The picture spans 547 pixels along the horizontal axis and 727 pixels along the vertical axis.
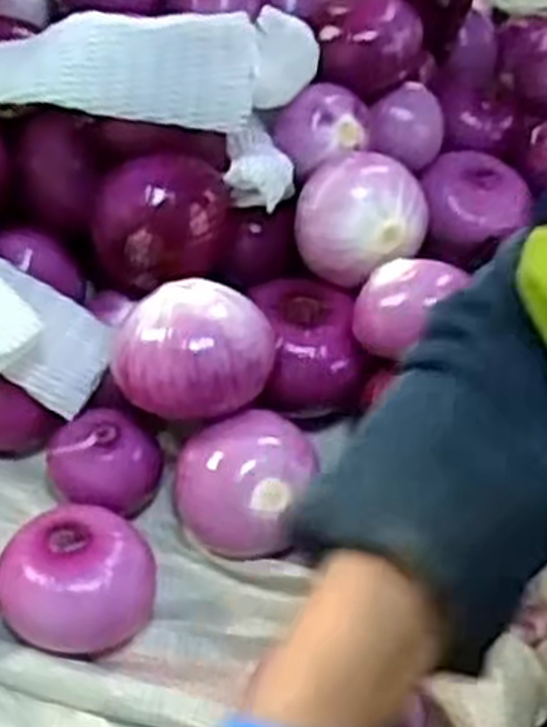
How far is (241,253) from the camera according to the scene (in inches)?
29.28

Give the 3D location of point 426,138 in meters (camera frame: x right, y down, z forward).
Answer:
(0.111, -0.165, 0.802)

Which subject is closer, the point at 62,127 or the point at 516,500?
the point at 516,500

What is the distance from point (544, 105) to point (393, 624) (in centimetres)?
63.3

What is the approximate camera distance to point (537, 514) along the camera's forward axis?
1.367 ft

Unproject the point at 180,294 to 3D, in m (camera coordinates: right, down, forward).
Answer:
(-0.054, -0.040, 0.625)

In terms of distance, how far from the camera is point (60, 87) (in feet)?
2.069

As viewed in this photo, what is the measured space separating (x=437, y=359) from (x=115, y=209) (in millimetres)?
299

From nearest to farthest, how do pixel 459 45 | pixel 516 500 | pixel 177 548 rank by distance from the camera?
pixel 516 500 → pixel 177 548 → pixel 459 45

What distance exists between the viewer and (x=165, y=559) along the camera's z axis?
2.187ft

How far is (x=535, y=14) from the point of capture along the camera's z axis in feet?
3.189

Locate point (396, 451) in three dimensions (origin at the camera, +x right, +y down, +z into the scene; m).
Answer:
(0.046, 0.033, 0.414)

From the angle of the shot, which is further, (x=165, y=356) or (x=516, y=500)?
(x=165, y=356)

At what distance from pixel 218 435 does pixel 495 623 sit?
0.267 metres

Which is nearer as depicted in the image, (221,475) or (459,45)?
(221,475)

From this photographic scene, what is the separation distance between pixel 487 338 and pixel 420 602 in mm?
112

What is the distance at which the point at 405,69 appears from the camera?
0.787 metres

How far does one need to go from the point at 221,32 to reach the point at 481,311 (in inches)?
12.39

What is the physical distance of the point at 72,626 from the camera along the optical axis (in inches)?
23.18

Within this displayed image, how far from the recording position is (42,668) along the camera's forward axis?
1.949ft

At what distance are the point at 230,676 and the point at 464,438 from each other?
0.864ft

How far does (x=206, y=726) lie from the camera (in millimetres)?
589

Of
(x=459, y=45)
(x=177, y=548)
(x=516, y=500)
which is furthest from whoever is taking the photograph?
(x=459, y=45)
